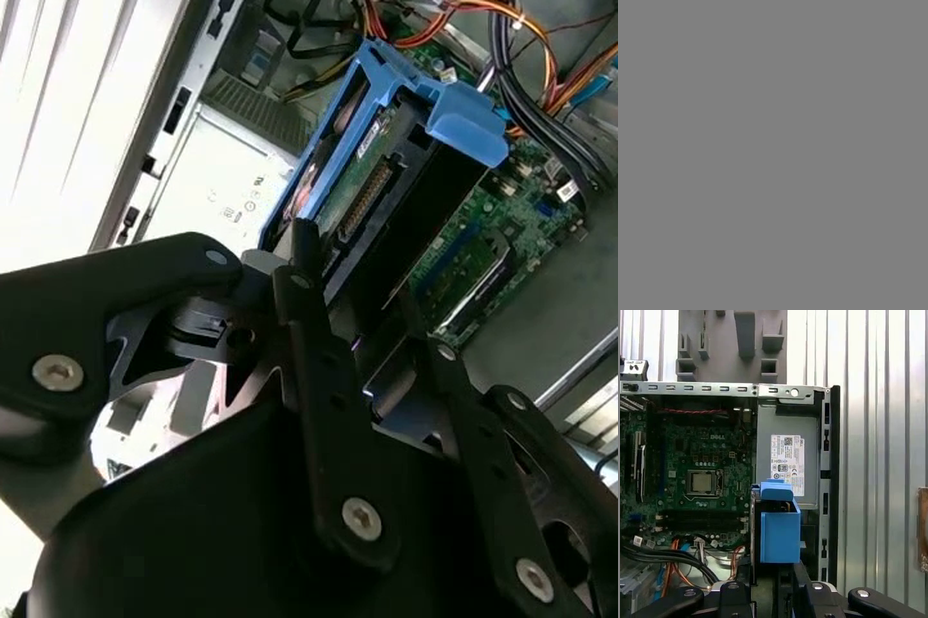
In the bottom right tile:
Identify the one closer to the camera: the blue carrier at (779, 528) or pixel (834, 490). the blue carrier at (779, 528)
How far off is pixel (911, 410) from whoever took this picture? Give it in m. 0.508 meters
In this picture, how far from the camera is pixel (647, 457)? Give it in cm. 38.2 centimeters
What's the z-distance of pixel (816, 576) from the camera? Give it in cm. 31.6 centimeters
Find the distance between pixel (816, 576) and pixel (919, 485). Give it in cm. 30.9 centimeters
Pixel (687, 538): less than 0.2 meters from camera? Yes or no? no
